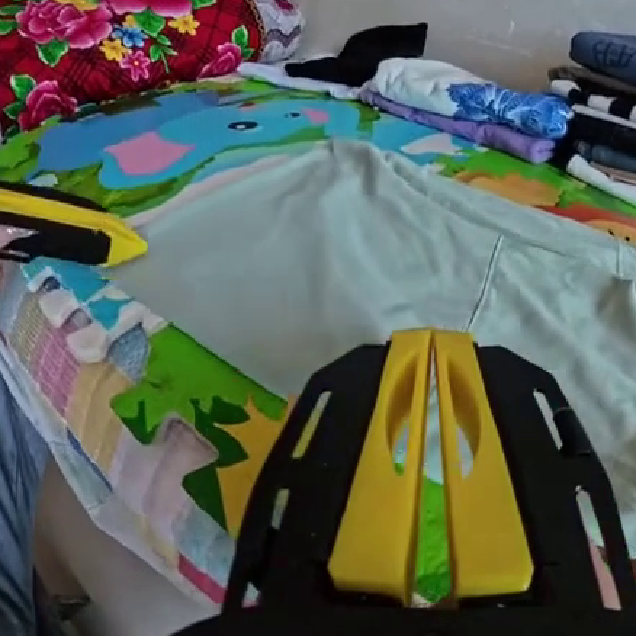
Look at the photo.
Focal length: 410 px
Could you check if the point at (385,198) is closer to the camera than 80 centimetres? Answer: Yes.
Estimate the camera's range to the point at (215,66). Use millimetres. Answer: 1130 millimetres.
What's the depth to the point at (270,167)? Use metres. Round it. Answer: 0.57 metres.
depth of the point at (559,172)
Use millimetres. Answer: 687 millimetres.
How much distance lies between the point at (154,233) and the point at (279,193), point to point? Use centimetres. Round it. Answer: 16 centimetres.
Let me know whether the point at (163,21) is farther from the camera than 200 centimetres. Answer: No.
